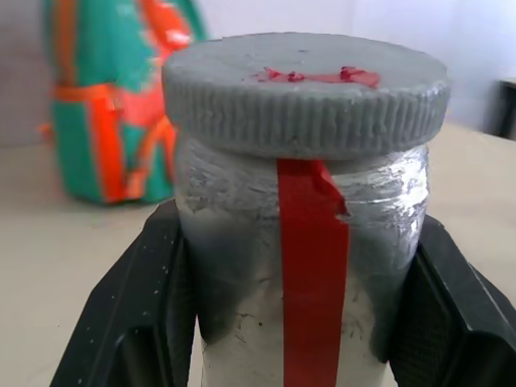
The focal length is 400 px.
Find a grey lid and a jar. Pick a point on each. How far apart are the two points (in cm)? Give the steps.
Grey lid: pixel (303, 90), depth ~ 5.5 cm
Jar: pixel (306, 272), depth ~ 6.2 cm
Offset across the image ~ 2.7 cm
Depth offset = 6.2 - 5.5 = 0.7 cm
Straight-line distance = sqrt(offset across the image**2 + depth offset**2) = sqrt(2.7**2 + 0.7**2) = 2.8 cm
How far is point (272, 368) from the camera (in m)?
0.072
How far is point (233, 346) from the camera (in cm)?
7.4
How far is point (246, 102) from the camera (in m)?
0.055
